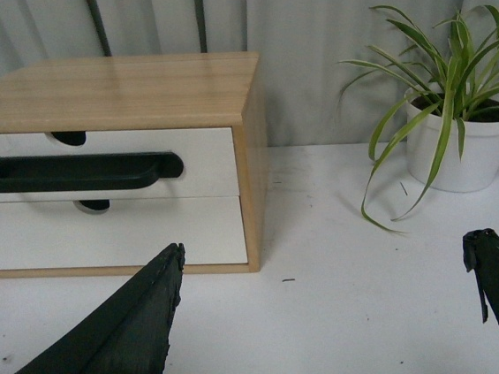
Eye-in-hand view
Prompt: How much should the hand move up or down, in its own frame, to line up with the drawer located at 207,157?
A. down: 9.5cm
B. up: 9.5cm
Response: A

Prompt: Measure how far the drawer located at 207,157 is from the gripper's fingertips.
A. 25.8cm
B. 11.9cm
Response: A

